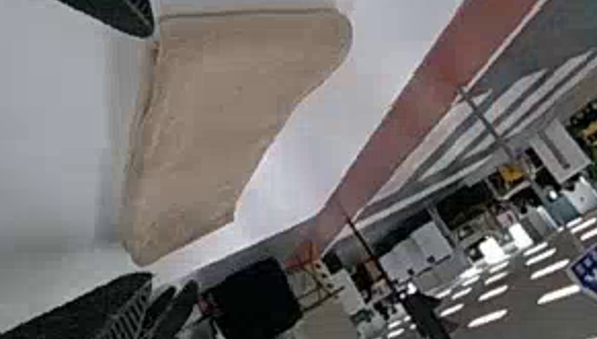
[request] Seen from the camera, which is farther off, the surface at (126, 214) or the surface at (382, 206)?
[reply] It's the surface at (382, 206).
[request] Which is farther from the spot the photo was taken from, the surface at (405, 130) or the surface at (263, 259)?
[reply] The surface at (263, 259), it's more distant.
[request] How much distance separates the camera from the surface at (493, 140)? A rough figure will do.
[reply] It's 6.6 m away.
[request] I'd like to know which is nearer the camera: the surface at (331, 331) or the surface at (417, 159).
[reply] I'd say the surface at (417, 159).
